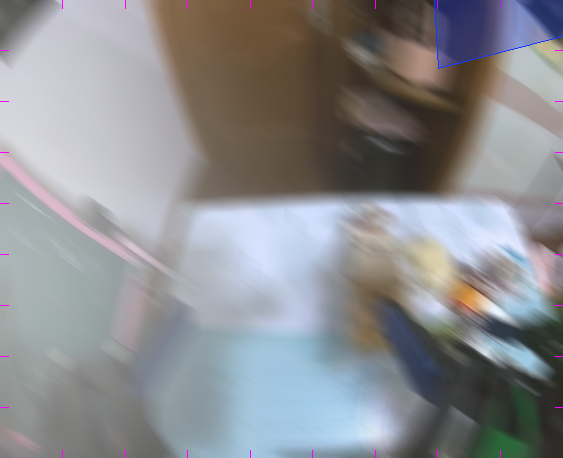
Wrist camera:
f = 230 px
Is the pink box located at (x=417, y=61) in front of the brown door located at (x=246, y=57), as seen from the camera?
Yes.

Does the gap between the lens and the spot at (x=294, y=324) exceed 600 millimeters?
No.

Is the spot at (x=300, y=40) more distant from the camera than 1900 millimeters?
No.

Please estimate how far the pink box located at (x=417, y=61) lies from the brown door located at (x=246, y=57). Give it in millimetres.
Roughly 810 millimeters.

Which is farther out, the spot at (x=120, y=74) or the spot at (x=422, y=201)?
The spot at (x=120, y=74).

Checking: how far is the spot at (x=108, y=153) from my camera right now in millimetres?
Roughly 662 millimeters.

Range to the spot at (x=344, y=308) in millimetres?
Roughly 257 millimeters.

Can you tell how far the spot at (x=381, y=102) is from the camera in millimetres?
Roughly 906 millimeters.

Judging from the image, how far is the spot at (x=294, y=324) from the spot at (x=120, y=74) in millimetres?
Roughly 1061 millimeters.

